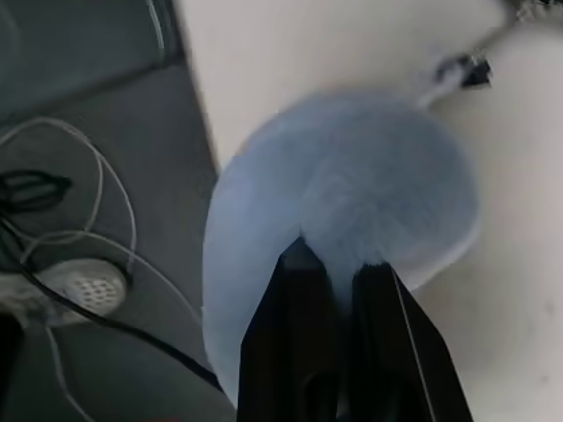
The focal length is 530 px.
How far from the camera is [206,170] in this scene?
1.02 metres

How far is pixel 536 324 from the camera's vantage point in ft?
0.77

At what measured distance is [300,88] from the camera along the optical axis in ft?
0.72

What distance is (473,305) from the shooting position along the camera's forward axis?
0.24 meters

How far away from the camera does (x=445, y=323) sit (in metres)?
0.24

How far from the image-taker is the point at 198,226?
1061 mm

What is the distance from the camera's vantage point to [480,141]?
21.1 centimetres

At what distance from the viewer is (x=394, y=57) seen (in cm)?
20.9
